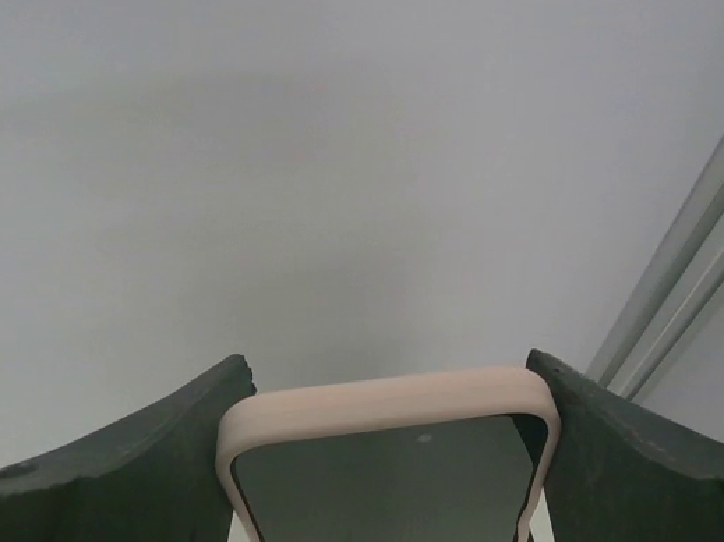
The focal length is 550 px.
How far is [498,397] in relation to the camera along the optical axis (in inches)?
4.32

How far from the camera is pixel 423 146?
23.6 centimetres

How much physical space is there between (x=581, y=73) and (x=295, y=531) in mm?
209

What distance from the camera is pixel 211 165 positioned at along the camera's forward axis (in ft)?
0.739

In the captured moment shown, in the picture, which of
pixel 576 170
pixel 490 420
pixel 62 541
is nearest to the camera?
pixel 62 541

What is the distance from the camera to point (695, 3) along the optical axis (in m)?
0.223

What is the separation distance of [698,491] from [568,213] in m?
0.241

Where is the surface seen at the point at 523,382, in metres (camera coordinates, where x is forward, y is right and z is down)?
(0.112, 0.034, 0.024)

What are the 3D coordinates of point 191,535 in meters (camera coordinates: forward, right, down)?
(0.100, -0.032, 0.049)

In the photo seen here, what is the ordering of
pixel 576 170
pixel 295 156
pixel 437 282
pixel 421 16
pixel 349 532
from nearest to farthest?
pixel 349 532 < pixel 421 16 < pixel 295 156 < pixel 576 170 < pixel 437 282

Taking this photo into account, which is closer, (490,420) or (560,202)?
(490,420)

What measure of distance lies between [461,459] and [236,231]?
164 mm

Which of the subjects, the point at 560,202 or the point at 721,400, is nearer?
the point at 560,202

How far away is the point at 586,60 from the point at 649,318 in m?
0.205

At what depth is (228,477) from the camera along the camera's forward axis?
11.3cm

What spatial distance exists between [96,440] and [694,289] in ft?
1.127

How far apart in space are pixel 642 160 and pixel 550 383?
0.201m

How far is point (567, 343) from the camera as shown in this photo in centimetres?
37.6

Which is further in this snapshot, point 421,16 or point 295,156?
point 295,156

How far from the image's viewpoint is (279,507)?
0.123 metres

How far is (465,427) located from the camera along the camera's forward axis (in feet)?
0.362

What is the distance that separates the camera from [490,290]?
316 millimetres

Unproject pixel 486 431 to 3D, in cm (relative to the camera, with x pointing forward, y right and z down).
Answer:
(11.2, 2.6, 3.4)
